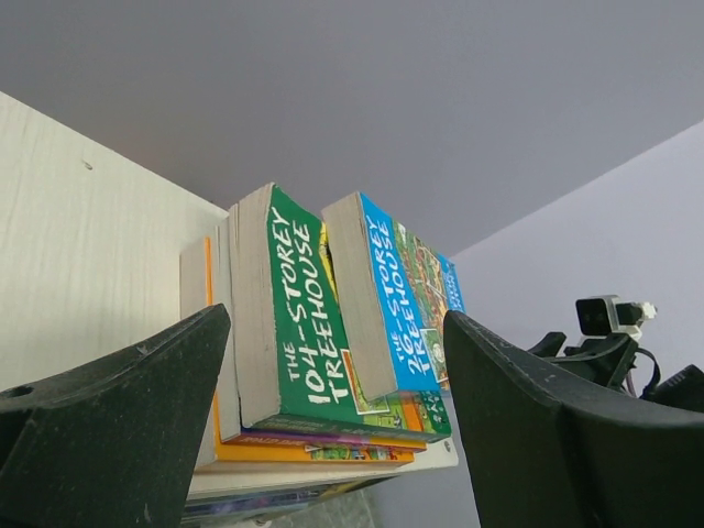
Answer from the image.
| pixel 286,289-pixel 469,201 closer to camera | pixel 286,289 |
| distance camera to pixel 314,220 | 28.6 cm |
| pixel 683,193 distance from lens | 76.9 cm |
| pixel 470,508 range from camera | 82.9 cm |
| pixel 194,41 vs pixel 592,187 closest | pixel 194,41 |
